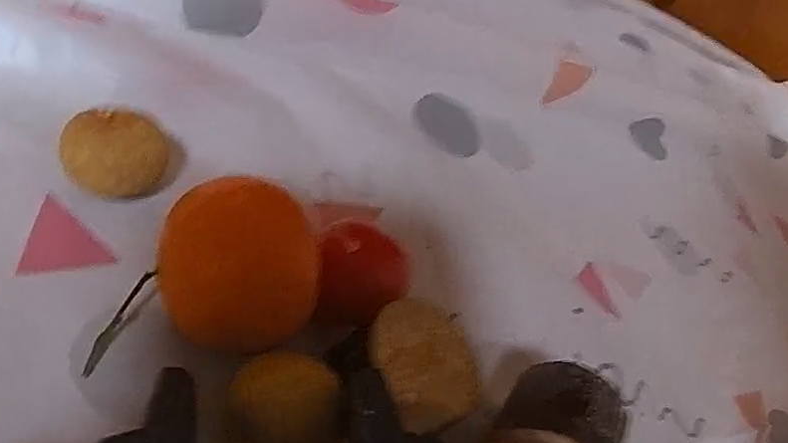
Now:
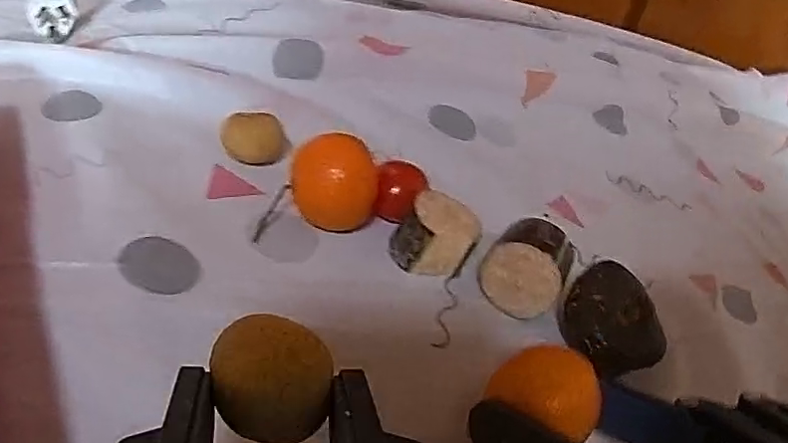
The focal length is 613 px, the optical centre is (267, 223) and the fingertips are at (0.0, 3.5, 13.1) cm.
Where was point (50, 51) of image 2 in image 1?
out of view
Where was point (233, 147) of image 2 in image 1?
[78, 170]
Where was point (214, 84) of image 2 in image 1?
[80, 42]
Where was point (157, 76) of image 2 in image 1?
out of view
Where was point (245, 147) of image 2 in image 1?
[96, 173]
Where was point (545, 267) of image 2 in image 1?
out of view
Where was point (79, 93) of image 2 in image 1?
out of view
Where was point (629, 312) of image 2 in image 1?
out of view
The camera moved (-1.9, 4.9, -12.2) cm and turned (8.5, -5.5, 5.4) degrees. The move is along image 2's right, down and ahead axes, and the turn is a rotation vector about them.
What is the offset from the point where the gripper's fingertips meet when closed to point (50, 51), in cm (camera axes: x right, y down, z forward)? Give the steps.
In image 1: out of view, so can't triangulate
Depth ≈ 31.5 cm
Right of the camera ≈ -12.0 cm
Down from the camera ≈ -9.5 cm
Offset = (right, down, depth) − fingertips = (-12.0, -9.5, 31.5) − (0.0, 3.5, 13.1) = (-12.0, -13.0, 18.4) cm
If I closed now, would that point be between the fingertips? no
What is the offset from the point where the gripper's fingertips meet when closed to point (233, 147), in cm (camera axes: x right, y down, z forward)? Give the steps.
In image 1: (78, 170)
Lens distortion: small
With the camera's turn undone = (78, 170) rotated by (-8.5, 5.5, -5.4) degrees = (141, 276)
Shift in y = 276 − 147 = 129 px
Pixels from centre = 276 − 223 = 53 px
Depth = (focal length × move down − pixels from centre × move ahead) ÷ shift = (613 × 4.9 − 53 × (-12.2)) ÷ 129 = (3003.7 − (-646.6)) ÷ 129 = 3650.3 ÷ 129 = 28.3 cm
Right of the camera = (x − centre x) × depth ÷ focal length = (233 − 267) × 28.3 ÷ 613 = -1.6 cm
Down from the camera = (y − centre y) × depth ÷ focal length = (147 − 223) × 28.3 ÷ 613 = -3.5 cm
Offset = (right, down, depth) − fingertips = (-1.6, -3.5, 28.3) − (0.0, 3.5, 13.1) = (-1.6, -7.0, 15.2) cm
If I closed now, would that point be between the fingertips? no
